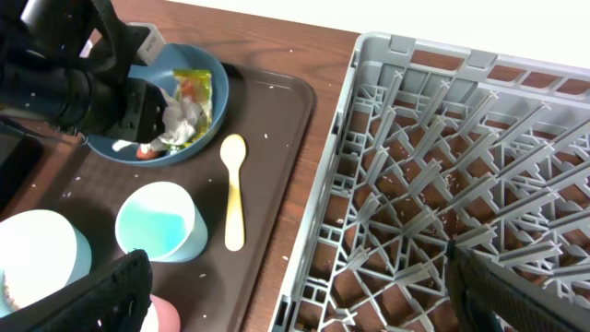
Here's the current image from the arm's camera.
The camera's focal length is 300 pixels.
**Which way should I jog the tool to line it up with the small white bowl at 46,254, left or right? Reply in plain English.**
With respect to the fingers, the small white bowl at 46,254 is located on the left.

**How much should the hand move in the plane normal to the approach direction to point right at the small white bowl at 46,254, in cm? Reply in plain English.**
To line the gripper up with the small white bowl at 46,254 in its own frame, it should move 29.1 cm to the left and 17.1 cm down.

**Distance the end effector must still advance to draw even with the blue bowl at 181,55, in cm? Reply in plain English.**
The remaining forward travel before the fingers are even with the blue bowl at 181,55 is 40.0 cm.

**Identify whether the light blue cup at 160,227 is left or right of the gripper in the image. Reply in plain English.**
To grasp the light blue cup at 160,227, the jaws have to slide left.

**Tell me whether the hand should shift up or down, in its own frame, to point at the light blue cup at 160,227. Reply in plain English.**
In the end effector's frame, pointing straight at the light blue cup at 160,227 requires the gripper to move down.

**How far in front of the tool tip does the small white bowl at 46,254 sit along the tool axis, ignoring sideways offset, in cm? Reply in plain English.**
The approach depth from the fingertips to the small white bowl at 46,254 is about 20.0 cm.

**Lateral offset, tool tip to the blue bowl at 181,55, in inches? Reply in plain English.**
Centering the tool tip on the blue bowl at 181,55 calls for a sideways translation of 6.7 in to the left.

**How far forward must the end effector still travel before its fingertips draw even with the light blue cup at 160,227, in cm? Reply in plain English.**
The axial distance from the jaws to the light blue cup at 160,227 is 19.5 cm.

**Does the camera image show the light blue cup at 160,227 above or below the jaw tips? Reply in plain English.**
In the camera image, the light blue cup at 160,227 is above the jaw tips.

